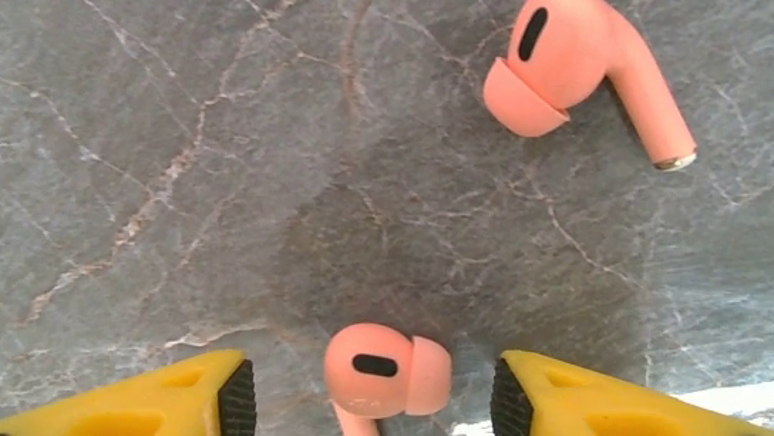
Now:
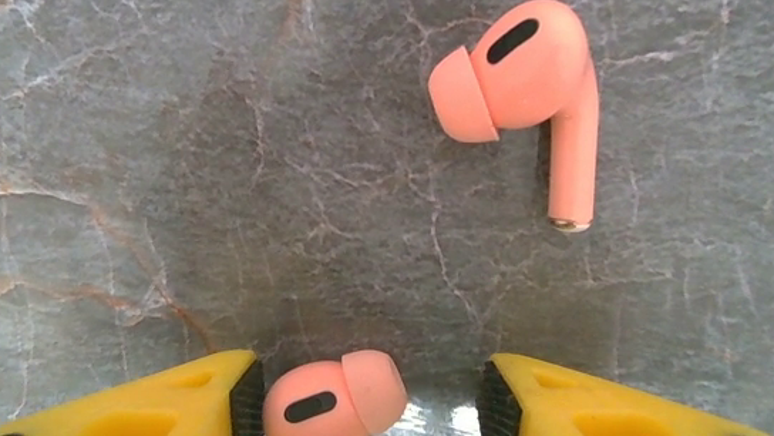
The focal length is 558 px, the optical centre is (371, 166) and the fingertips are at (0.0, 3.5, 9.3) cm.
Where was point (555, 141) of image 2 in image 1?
[623, 95]
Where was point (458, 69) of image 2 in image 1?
[503, 78]
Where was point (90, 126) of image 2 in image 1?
[243, 263]
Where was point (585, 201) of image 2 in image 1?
[680, 134]
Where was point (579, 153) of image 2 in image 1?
[651, 94]
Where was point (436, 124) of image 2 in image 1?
[510, 132]
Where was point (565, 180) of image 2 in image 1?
[650, 124]
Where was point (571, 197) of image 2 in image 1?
[664, 136]
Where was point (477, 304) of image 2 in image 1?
[632, 272]
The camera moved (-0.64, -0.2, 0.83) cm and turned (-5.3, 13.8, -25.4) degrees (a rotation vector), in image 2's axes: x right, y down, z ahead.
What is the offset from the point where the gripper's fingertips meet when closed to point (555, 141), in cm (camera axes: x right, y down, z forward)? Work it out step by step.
Match in image 1: (623, 95)
Lens distortion: small
Without the rotation = (623, 95) rotated by (5.3, -13.8, 25.4) degrees = (496, 130)
Shift in x = 496 - 555 = -59 px
Pixels from centre = 496 - 371 = 125 px
Depth = (focal length * move right - pixels from centre * move ahead) / shift = (558 * (-0.64) - 125 * 0.83) / (-59) = (-357.12 - 103.75) / (-59) = -460.87 / (-59) = 7.8 cm
Right of the camera = (x - centre x) * depth / focal length = (555 - 371) * 7.8 / 558 = 2.6 cm
Down from the camera = (y - centre y) * depth / focal length = (141 - 166) * 7.8 / 558 = -0.3 cm
From the fingertips = (right, down, depth) - fingertips = (2.6, -0.3, 7.8) - (0.0, 3.5, 9.3) = (2.6, -3.8, -1.5) cm
Between the fingers? no
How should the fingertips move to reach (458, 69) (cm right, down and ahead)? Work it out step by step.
Match in image 1: (503, 78)
Lens distortion: small
Without the rotation = (503, 78) rotated by (5.3, -13.8, 25.4) degrees = (407, 65)
Shift in x = 407 - 458 = -51 px
Pixels from centre = 407 - 371 = 36 px
Depth = (focal length * move right - pixels from centre * move ahead) / shift = (558 * (-0.64) - 36 * 0.83) / (-51) = (-357.12 - 29.88) / (-51) = -387 / (-51) = 7.6 cm
Right of the camera = (x - centre x) * depth / focal length = (458 - 371) * 7.6 / 558 = 1.2 cm
Down from the camera = (y - centre y) * depth / focal length = (69 - 166) * 7.6 / 558 = -1.3 cm
From the fingertips = (right, down, depth) - fingertips = (1.2, -1.3, 7.6) - (0.0, 3.5, 9.3) = (1.2, -4.8, -1.7) cm
Between the fingers? no
